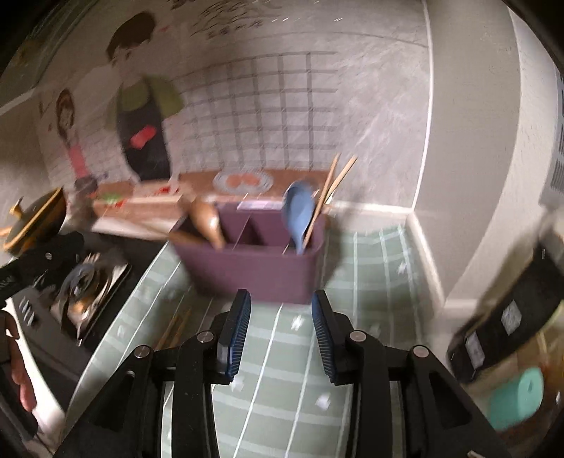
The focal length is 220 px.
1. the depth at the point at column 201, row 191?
around 423 mm
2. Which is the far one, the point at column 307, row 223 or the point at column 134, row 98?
the point at column 134, row 98
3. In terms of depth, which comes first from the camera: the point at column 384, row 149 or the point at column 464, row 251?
the point at column 464, row 251
